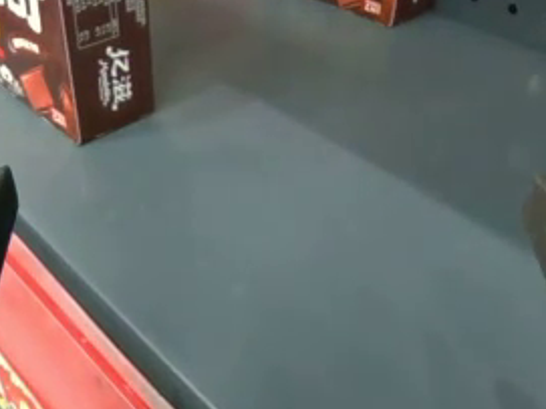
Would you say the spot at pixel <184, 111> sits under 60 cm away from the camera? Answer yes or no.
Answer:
yes
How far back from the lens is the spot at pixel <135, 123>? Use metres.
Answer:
The spot at pixel <135, 123> has a depth from the camera of 0.341 m.
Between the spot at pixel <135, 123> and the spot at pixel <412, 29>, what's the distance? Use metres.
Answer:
A straight line from the spot at pixel <135, 123> to the spot at pixel <412, 29> would be 0.205 m long.
